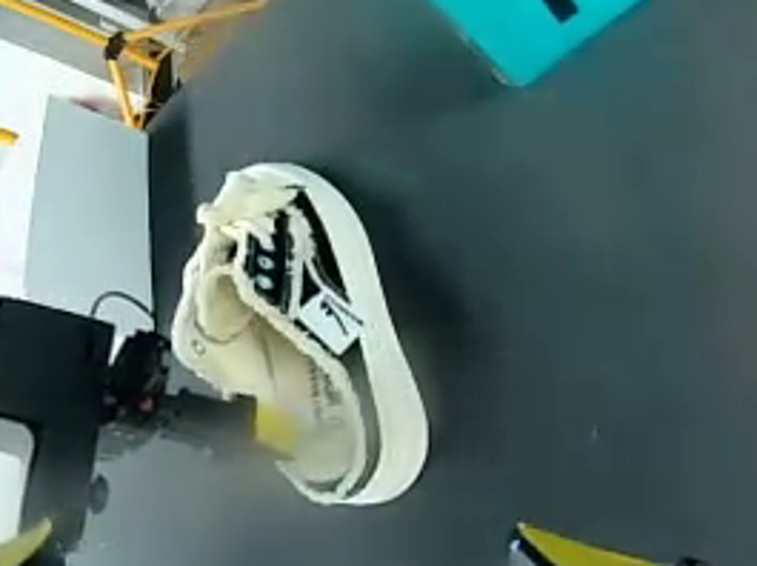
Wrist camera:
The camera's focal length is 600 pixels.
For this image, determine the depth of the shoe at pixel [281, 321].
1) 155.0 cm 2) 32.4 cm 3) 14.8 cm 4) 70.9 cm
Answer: 2) 32.4 cm
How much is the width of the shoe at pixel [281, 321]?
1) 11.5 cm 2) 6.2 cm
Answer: 1) 11.5 cm
